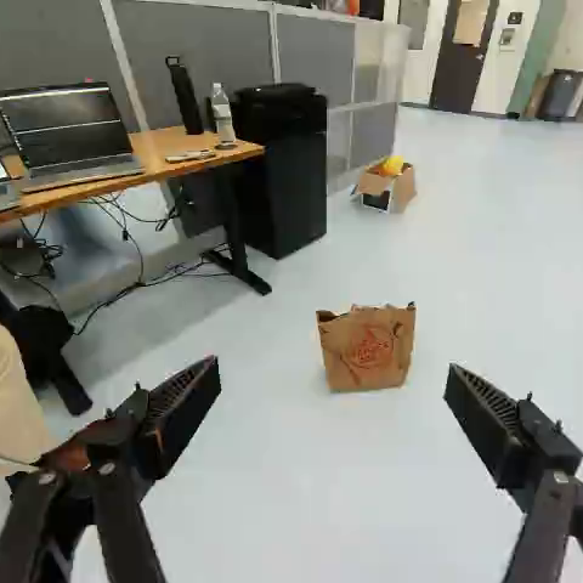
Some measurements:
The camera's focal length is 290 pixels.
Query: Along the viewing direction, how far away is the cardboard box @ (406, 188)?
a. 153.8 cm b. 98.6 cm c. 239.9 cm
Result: c
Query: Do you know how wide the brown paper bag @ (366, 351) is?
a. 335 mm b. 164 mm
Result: a
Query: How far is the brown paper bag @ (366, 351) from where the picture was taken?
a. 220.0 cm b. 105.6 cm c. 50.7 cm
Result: b
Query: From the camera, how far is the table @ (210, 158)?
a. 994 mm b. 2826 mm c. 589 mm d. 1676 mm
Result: a
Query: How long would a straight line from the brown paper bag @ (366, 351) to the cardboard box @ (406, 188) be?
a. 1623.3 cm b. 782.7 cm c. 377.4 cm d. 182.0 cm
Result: d
